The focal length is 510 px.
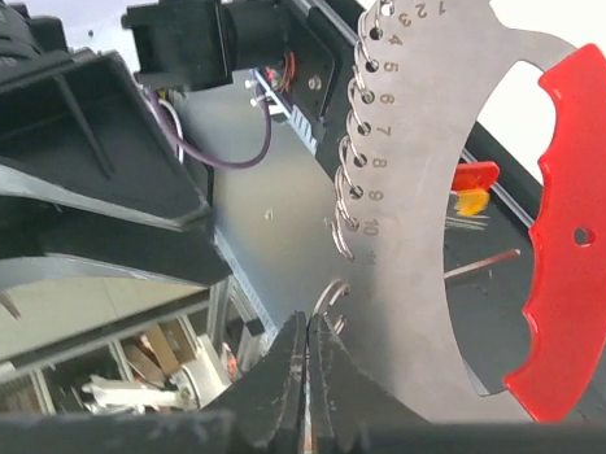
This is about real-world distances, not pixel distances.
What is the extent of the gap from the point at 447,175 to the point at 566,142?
0.04m

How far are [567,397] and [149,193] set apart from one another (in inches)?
6.16

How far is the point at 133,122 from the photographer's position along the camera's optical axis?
19.5 cm

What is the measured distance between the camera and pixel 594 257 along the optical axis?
0.549 feet

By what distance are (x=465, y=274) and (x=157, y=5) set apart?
0.34m

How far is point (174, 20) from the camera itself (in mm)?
440

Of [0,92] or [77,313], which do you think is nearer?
[0,92]

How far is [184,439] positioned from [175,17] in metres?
0.46

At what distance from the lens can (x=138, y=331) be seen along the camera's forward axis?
2.83 metres

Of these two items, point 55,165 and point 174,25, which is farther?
point 174,25

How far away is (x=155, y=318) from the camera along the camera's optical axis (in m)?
2.86

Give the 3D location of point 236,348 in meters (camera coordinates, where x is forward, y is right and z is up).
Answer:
(0.992, -0.131, -0.241)

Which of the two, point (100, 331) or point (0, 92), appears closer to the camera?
point (0, 92)

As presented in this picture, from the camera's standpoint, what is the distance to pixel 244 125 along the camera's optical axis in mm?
680

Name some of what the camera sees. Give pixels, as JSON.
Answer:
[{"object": "keyring", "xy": [440, 103]}]

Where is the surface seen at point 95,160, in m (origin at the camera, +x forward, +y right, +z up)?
(0.184, -0.074, 0.024)

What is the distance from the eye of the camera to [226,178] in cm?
78.9

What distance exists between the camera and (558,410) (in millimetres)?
160
